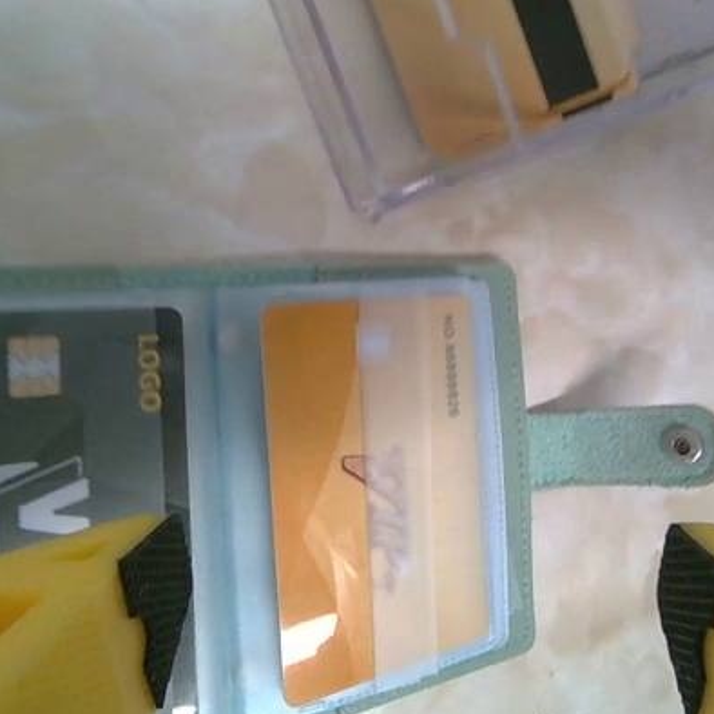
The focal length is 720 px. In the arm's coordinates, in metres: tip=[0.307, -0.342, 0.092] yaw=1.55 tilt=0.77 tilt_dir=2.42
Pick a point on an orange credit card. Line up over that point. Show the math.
Orange credit card: at (379, 488)
Going straight down, the gripper lands at: (256, 484)
Offset right in the picture ≈ 0.028 m
Offset up in the picture ≈ -0.002 m
Picture right, in the arm's axes = (cos(yaw), sin(yaw)) = (cos(1.55), sin(1.55)) = (0.021, 1.000)
Picture up, in the arm's axes = (-sin(yaw), cos(yaw)) = (-1.000, 0.021)
Move = offset right · picture right + offset up · picture up = 0.028 · (0.021, 1.000) + (-0.002) · (-1.000, 0.021) = (0.003, 0.028) m
Goal = tip + move = (0.307, -0.342) + (0.003, 0.028) = (0.310, -0.314) m
Length of the move = √(0.003² + 0.028²) = 0.028 m
Lined up already (within 0.02 m)? 0.028 ≥ 0.02, so no
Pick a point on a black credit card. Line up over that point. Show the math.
Black credit card: at (17, 434)
Going straight down, the gripper lands at: (256, 484)
Offset right in the picture ≈ -0.045 m
Offset up in the picture ≈ 0.012 m
Picture right, in the arm's axes = (cos(yaw), sin(yaw)) = (cos(1.55), sin(1.55)) = (0.021, 1.000)
Picture up, in the arm's axes = (-sin(yaw), cos(yaw)) = (-1.000, 0.021)
Move = offset right · picture right + offset up · picture up = -0.045 · (0.021, 1.000) + 0.012 · (-1.000, 0.021) = (-0.013, -0.045) m
Goal = tip + move = (0.307, -0.342) + (-0.013, -0.045) = (0.294, -0.387) m
Length of the move = √((-0.013)² + (-0.045)²) = 0.047 m
Lined up already (within 0.02 m)? 0.047 ≥ 0.02, so no
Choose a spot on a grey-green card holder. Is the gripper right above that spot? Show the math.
Grey-green card holder: at (513, 453)
Going straight down, the gripper lands at: (256, 484)
Offset right in the picture ≈ 0.071 m
Offset up in the picture ≈ 0.002 m
Picture right, in the arm's axes = (cos(yaw), sin(yaw)) = (cos(1.55), sin(1.55)) = (0.021, 1.000)
Picture up, in the arm's axes = (-sin(yaw), cos(yaw)) = (-1.000, 0.021)
Move = offset right · picture right + offset up · picture up = 0.071 · (0.021, 1.000) + 0.002 · (-1.000, 0.021) = (-0.001, 0.071) m
Goal = tip + move = (0.307, -0.342) + (-0.001, 0.071) = (0.306, -0.271) m
Length of the move = √((-0.001)² + 0.071²) = 0.071 m
Lined up (within 0.02 m)? 0.071 ≥ 0.02, so no
